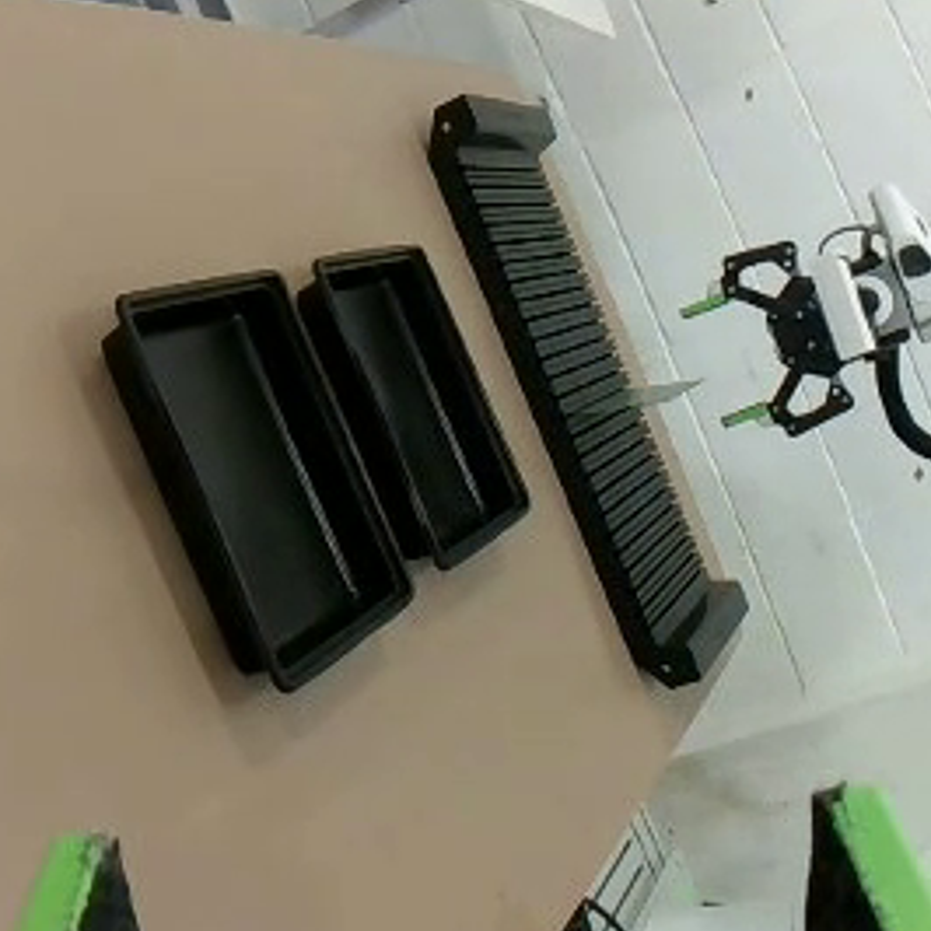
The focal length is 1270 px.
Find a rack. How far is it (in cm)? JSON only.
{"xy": [579, 386], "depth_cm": 99.1}
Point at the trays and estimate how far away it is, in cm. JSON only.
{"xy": [250, 484], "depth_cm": 61.8}
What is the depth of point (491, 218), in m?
0.950
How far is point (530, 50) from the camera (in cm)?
224.2
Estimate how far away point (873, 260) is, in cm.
90.5
